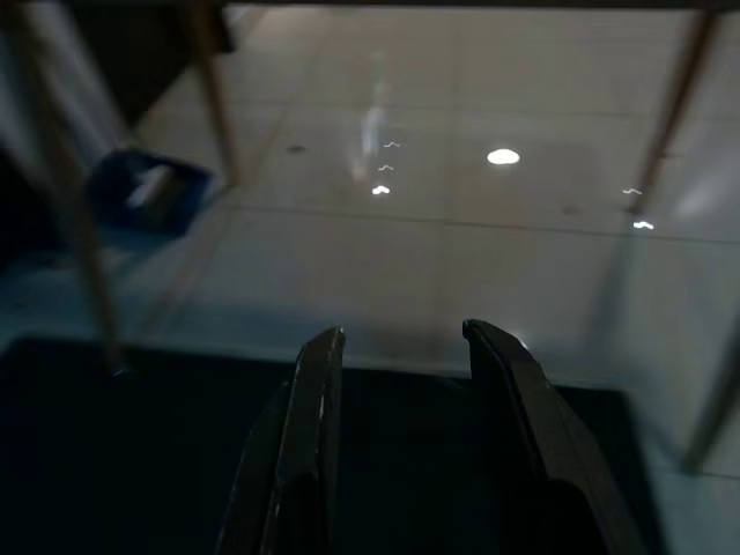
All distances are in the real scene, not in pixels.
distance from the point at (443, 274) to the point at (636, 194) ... 50.6cm
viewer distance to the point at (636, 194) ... 109.3cm
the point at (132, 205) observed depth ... 111.4cm
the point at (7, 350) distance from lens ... 97.4cm
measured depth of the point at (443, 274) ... 102.2cm
